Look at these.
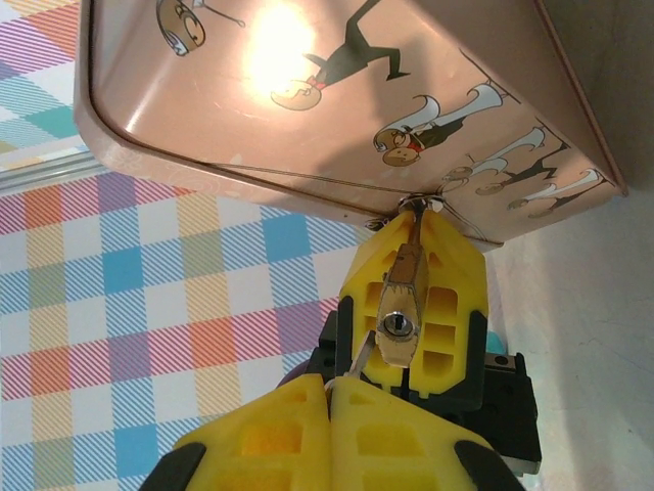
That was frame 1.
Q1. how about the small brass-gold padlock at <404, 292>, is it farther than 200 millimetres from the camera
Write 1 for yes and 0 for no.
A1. 0

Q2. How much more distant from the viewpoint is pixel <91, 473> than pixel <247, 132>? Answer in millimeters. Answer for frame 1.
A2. 652 millimetres

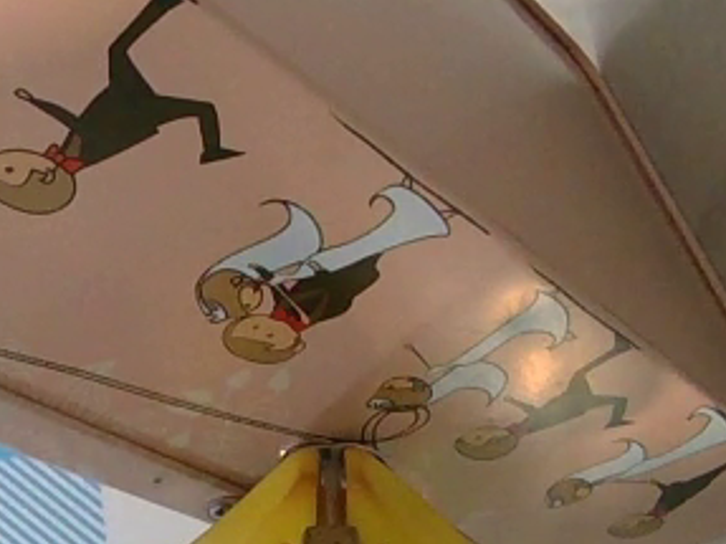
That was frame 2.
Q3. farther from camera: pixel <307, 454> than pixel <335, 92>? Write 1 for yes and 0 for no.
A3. 1

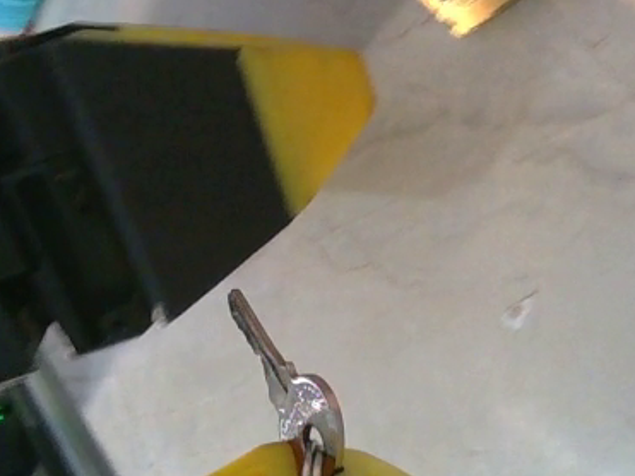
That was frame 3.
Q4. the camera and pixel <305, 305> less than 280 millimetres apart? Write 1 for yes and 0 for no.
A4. 1

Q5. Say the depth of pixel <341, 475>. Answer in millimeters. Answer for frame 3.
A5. 83 millimetres

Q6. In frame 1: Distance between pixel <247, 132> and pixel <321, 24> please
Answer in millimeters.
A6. 38 millimetres

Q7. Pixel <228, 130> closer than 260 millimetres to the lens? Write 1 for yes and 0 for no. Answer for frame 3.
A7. 1

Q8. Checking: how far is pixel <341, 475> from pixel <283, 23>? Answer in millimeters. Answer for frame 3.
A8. 175 millimetres

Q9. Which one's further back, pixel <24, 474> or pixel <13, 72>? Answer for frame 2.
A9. Pixel <24, 474>

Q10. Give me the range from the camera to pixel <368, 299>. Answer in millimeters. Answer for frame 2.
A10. 142 millimetres

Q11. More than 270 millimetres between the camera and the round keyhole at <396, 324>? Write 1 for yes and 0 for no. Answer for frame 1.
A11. 0

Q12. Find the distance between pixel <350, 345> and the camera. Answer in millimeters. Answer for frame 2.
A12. 147 millimetres

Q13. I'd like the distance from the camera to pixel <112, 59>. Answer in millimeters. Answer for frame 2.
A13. 107 millimetres

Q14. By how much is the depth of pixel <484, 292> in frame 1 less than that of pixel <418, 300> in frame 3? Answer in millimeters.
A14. 37 millimetres

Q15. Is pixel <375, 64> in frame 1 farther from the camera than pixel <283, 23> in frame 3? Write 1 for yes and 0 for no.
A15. 0

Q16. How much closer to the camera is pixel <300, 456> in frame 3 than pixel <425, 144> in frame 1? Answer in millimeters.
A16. 42 millimetres

